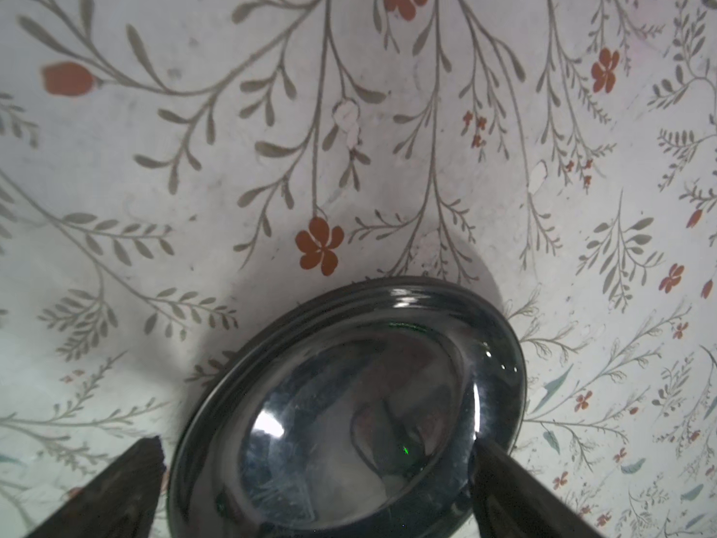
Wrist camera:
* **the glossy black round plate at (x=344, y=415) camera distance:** 5.3 inches
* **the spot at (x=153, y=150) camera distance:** 3.3 inches
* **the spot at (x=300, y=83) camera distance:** 3.7 inches
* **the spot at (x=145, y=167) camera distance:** 3.3 inches
